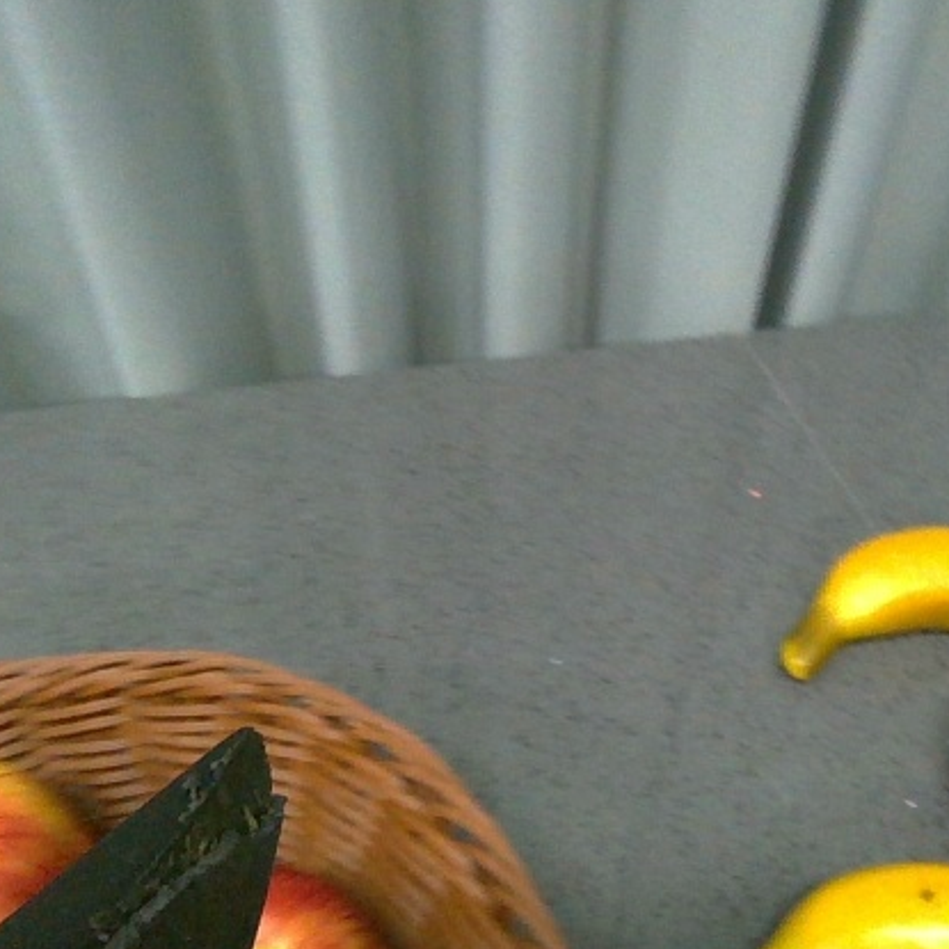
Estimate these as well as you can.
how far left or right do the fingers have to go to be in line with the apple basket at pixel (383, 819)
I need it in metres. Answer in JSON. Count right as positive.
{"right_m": -0.052}
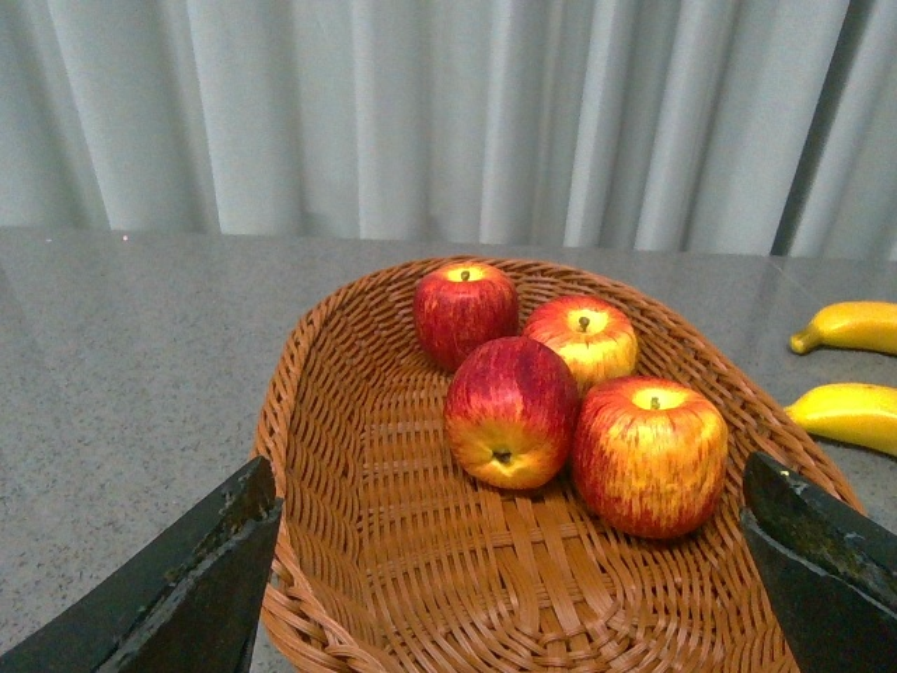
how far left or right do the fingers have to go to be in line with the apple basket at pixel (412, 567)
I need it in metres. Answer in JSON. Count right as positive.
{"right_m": -0.024}
